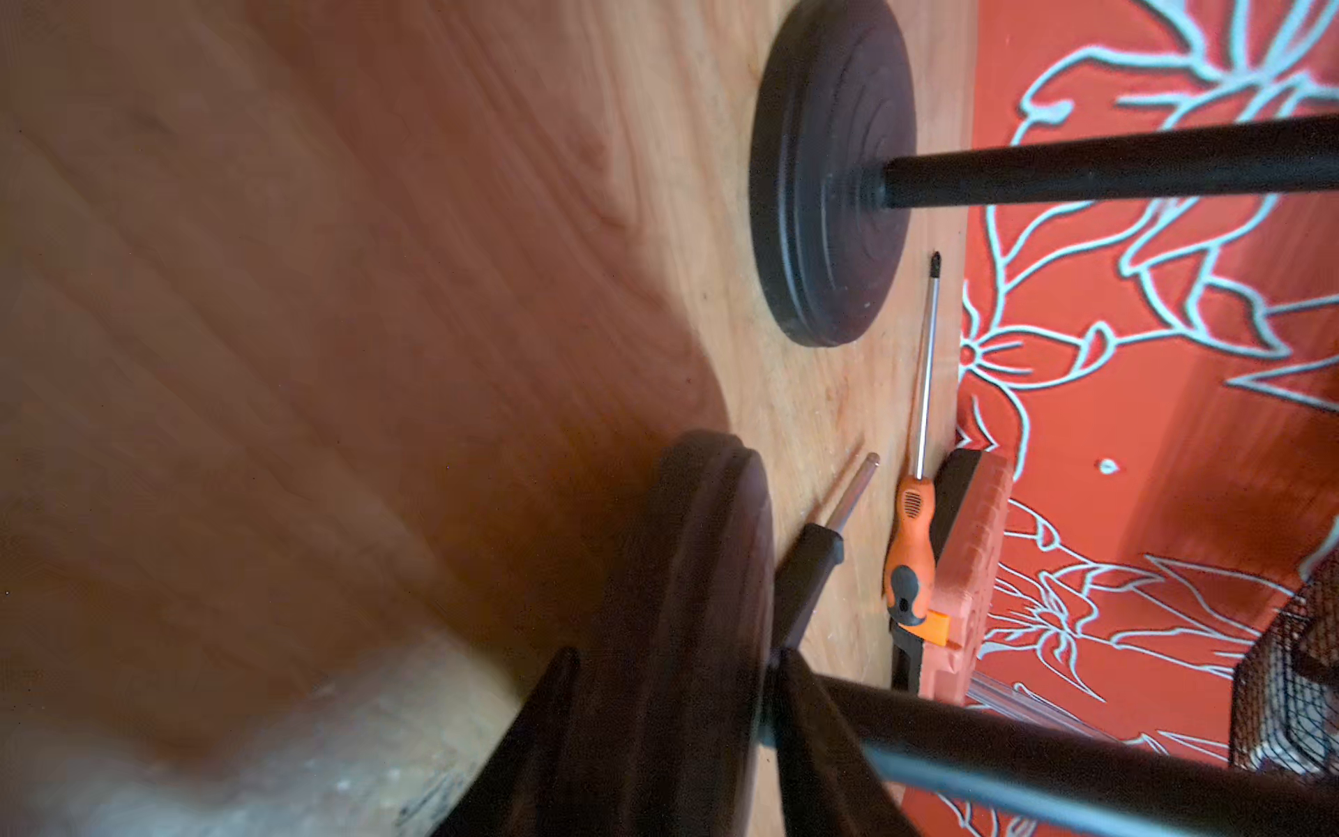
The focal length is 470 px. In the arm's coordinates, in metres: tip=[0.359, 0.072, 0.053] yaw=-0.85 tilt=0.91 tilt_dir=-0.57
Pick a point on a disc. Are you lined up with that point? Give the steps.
Disc: at (834, 120)
Spot straight below the gripper: (565, 597)
Error right in the image ≈ 0.092 m
Error up in the image ≈ 0.115 m
Image right, in the arm's axes = (cos(yaw), sin(yaw)) = (cos(-0.85), sin(-0.85)) = (0.660, -0.751)
Image up, in the arm's axes = (-sin(yaw), cos(yaw)) = (0.751, 0.660)
Move = error right × image right + error up × image up = 0.092 × (0.660, -0.751) + 0.115 × (0.751, 0.660) = (0.147, 0.007) m
Target = tip + move = (0.359, 0.072) + (0.147, 0.007) = (0.506, 0.079) m
Length of the move = √(0.147² + 0.007²) = 0.147 m
Lined up (within 0.02 m)? 0.147 ≥ 0.02, so no
